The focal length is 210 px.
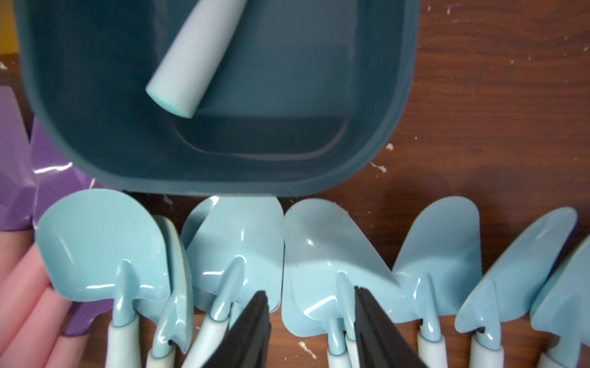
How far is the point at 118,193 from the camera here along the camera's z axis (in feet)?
0.42

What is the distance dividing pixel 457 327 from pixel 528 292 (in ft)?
0.18

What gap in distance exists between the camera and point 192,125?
0.532 ft

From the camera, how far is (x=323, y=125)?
16.0cm

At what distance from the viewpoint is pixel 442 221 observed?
0.478 ft

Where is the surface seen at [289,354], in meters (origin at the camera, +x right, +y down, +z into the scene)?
(-0.006, 0.128, 0.166)

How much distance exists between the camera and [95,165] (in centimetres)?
10.3

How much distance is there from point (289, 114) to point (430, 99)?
107mm

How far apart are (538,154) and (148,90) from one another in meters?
0.27

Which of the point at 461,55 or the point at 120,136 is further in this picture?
the point at 461,55

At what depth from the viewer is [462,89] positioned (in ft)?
0.50

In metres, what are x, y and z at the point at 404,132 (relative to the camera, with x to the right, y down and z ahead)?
(0.082, -0.036, 0.158)

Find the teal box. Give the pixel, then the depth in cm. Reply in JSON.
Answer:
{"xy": [95, 127], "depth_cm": 11.8}

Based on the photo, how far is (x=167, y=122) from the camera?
15.9cm

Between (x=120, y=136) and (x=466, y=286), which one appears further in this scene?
(x=466, y=286)

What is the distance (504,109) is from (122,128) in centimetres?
26.5

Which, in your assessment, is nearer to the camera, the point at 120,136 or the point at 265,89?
the point at 120,136

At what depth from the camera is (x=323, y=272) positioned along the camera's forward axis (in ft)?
0.47
